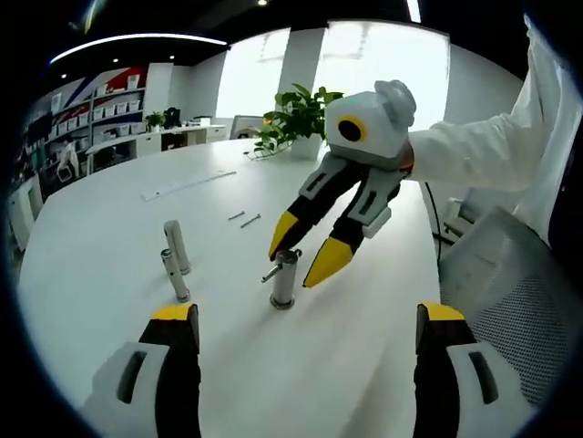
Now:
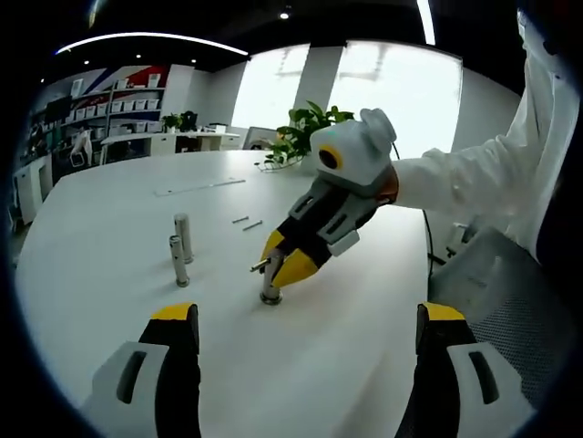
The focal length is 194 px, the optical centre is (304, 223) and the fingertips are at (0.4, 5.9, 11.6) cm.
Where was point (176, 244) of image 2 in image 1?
[170, 259]
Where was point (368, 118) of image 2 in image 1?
[386, 89]
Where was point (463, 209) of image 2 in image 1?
[472, 182]
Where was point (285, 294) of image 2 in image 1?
[297, 295]
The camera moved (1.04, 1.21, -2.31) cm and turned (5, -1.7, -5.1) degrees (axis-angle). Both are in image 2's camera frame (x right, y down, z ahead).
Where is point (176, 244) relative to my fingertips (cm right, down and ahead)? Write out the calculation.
In image 1: (170, 259)
Lens distortion: significant, but it mostly cancels in the depth
Corrected for the turn = (170, 259) rotated by (-5, 1.7, 5.1) degrees = (173, 264)
Disparity in y = 264 − 244 = 20 px
Pixels from centre = 264 − 223 = 41 px
Depth = (focal length × move down − pixels from centre × move ahead) ÷ disparity = (194 × 1.21 − 41 × (-2.31)) ÷ 20 = (234.74 − (-94.71)) ÷ 20 = 329.45 ÷ 20 = 16.5 cm
Right of the camera ≈ -13.0 cm
Down from the camera ≈ 2.2 cm
From the fingertips = (right, down, depth) − fingertips = (-13.0, 2.2, 16.5) − (0.4, 5.9, 11.6) = (-13.4, -3.7, 4.9) cm
Between the fingers? no
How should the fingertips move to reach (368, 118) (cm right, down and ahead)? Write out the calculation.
In image 1: (386, 89)
Lens distortion: too large to triangulate
Depth ≈ 15.3 cm
Right of the camera ≈ 5.9 cm
Down from the camera ≈ -9.7 cm
From the fingertips = (right, down, depth) − fingertips = (5.9, -9.7, 15.3) − (0.4, 5.9, 11.6) = (5.5, -15.6, 3.7) cm
Between the fingers? no
